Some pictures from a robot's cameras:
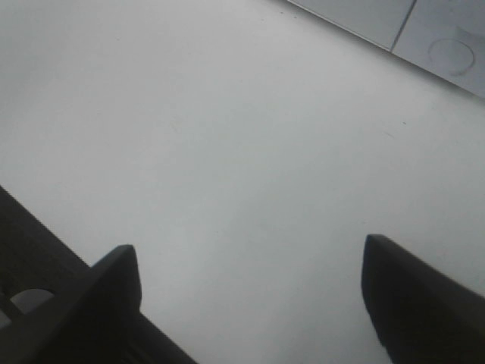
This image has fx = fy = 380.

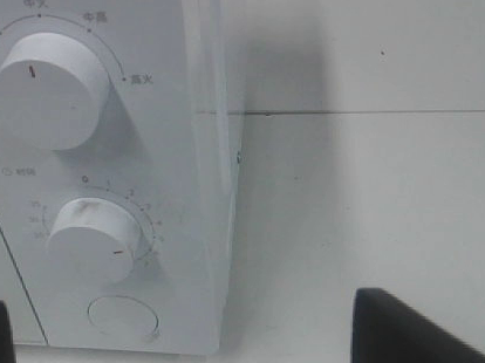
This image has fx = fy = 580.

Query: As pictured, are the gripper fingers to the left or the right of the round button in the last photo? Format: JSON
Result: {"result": "right"}
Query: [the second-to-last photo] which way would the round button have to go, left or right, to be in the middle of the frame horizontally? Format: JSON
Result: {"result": "left"}
